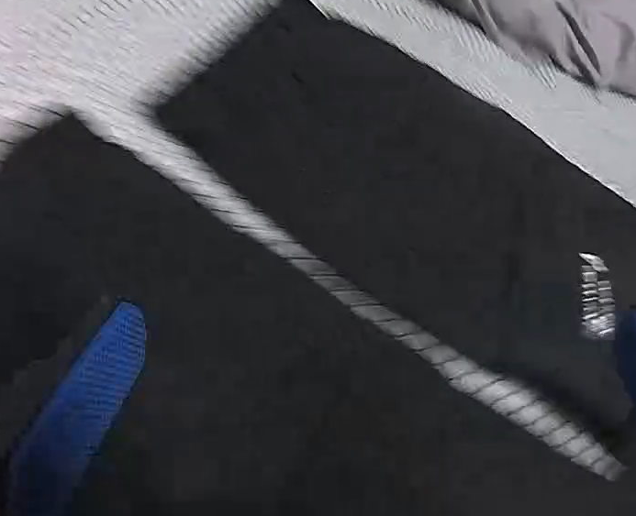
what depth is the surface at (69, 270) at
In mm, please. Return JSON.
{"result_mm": 198}
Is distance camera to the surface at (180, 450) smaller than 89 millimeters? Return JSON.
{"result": false}
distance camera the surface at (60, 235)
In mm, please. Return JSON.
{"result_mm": 203}
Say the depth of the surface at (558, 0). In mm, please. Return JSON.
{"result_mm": 465}
